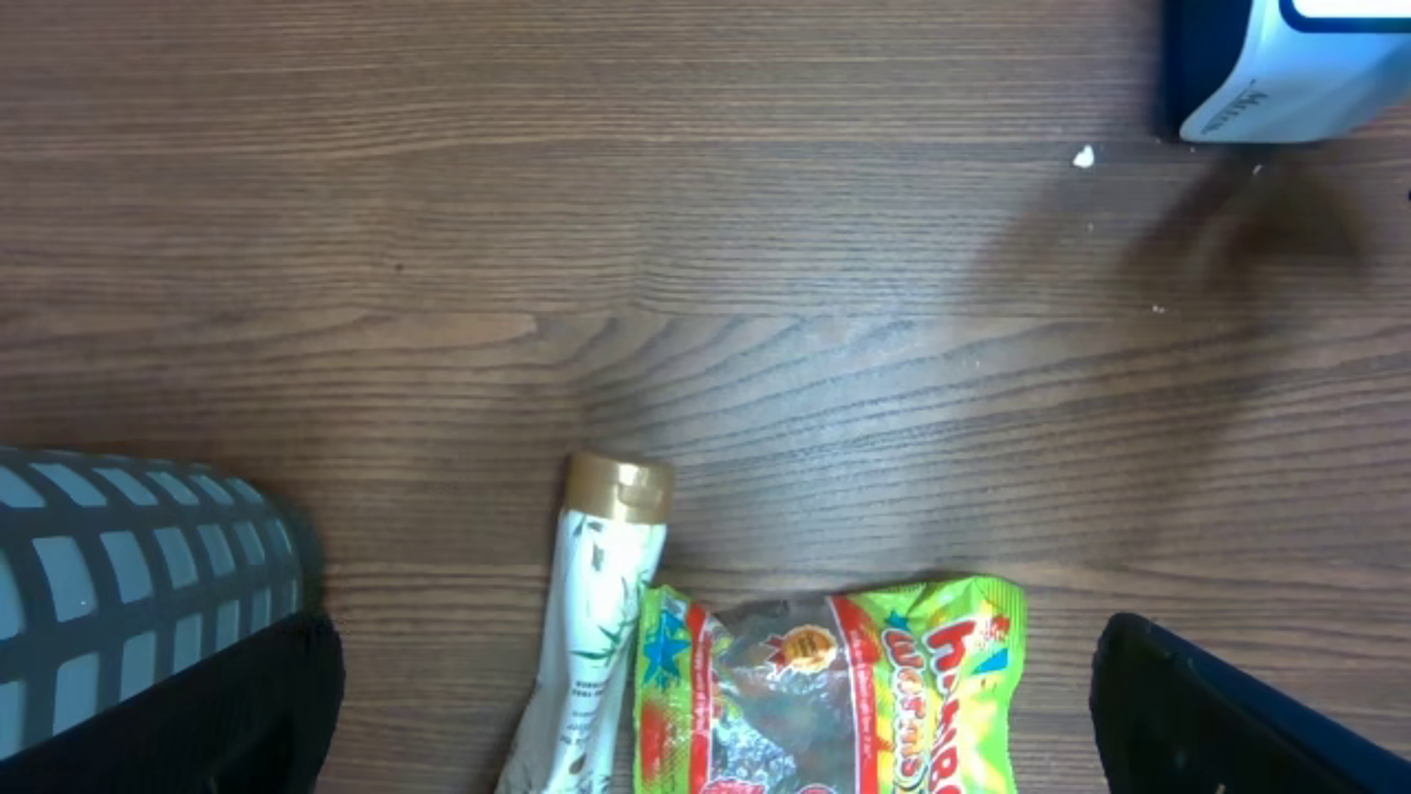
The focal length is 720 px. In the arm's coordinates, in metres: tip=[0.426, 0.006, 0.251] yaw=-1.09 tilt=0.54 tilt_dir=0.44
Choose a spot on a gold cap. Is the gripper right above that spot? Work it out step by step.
Gold cap: pixel (620, 488)
Going straight down, the gripper lands at: (694, 511)
Offset right in the image: about -0.031 m
Offset up in the image: about 0.013 m
Image right, in the arm's axes = (cos(yaw), sin(yaw)) = (cos(-1.09), sin(-1.09)) = (0.462, -0.887)
Image up, in the arm's axes = (-sin(yaw), cos(yaw)) = (0.887, 0.462)
Move = offset right * image right + offset up * image up = -0.031 * (0.462, -0.887) + 0.013 * (0.887, 0.462) = (-0.003, 0.034) m
Goal = tip + move = (0.426, 0.006) + (-0.003, 0.034) = (0.423, 0.040) m
Length of the move = sqrt((-0.003)^2 + 0.034^2) = 0.034 m
Lined up (within 0.02 m)? 0.034 >= 0.02, so no
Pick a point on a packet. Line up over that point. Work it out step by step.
Packet: pixel (834, 693)
Going straight down, the gripper lands at: (694, 511)
Offset right in the image: about 0.060 m
Offset up in the image: about -0.074 m
Image right, in the arm's axes = (cos(yaw), sin(yaw)) = (cos(-1.09), sin(-1.09)) = (0.462, -0.887)
Image up, in the arm's axes = (-sin(yaw), cos(yaw)) = (0.887, 0.462)
Move = offset right * image right + offset up * image up = 0.060 * (0.462, -0.887) + (-0.074) * (0.887, 0.462) = (-0.038, -0.087) m
Goal = tip + move = (0.426, 0.006) + (-0.038, -0.087) = (0.388, -0.081) m
Length of the move = sqrt((-0.038)^2 + (-0.087)^2) = 0.095 m
Lined up already (within 0.02 m)? 0.095 >= 0.02, so no
